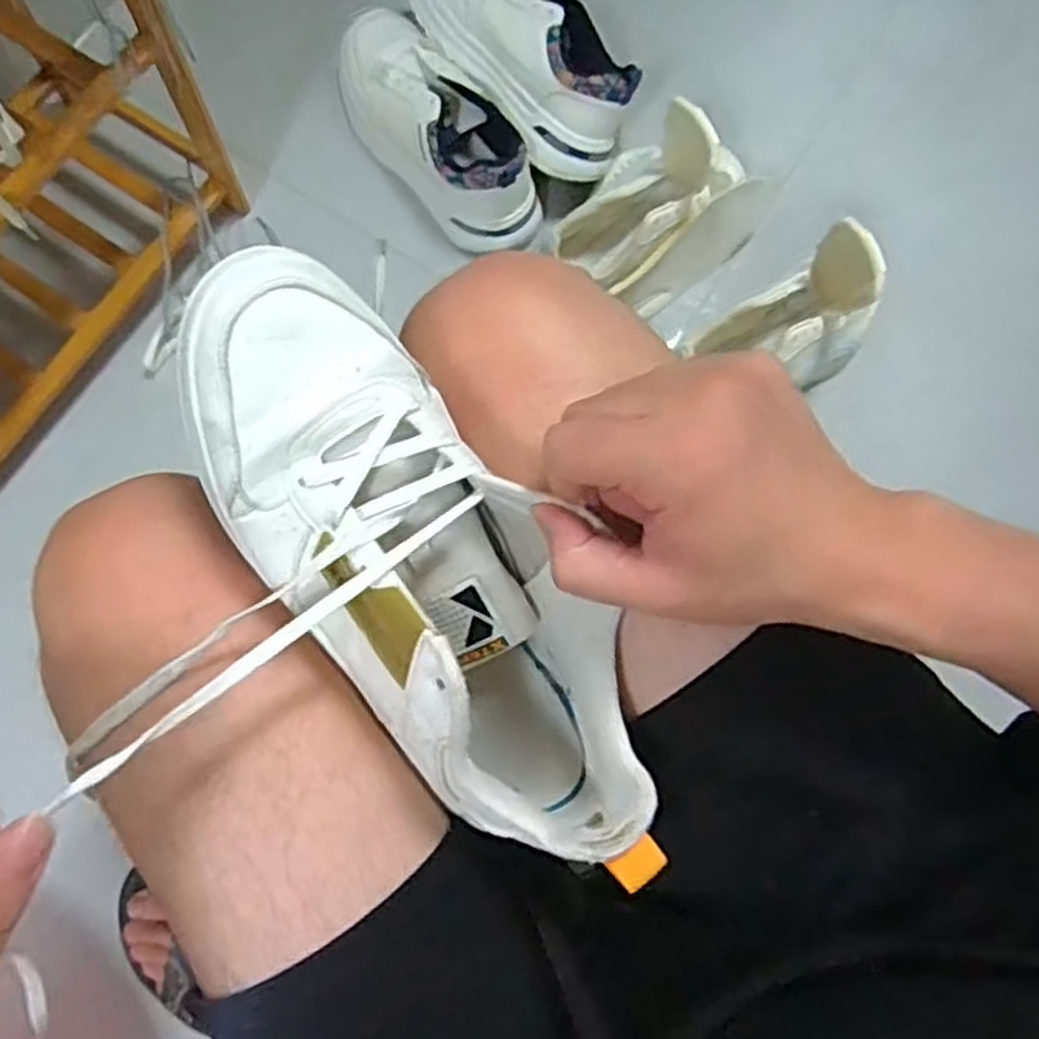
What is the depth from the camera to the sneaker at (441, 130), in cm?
88.2
